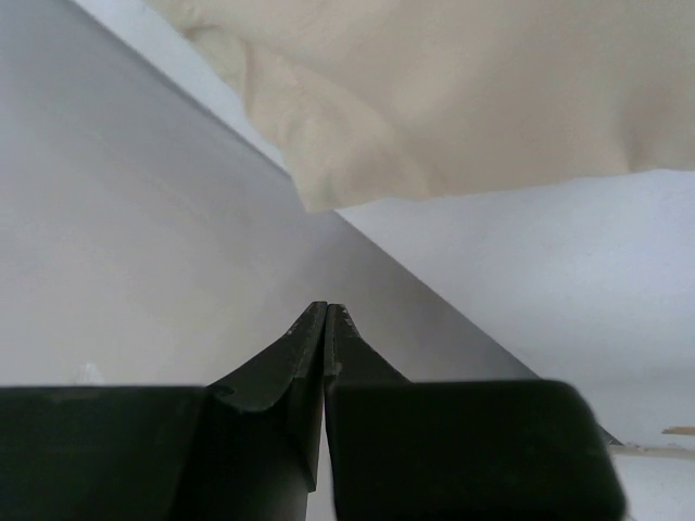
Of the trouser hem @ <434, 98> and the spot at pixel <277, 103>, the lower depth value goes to the trouser hem @ <434, 98>.
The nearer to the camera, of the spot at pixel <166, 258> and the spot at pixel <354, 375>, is the spot at pixel <354, 375>.
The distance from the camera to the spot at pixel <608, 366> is 18.7 cm.
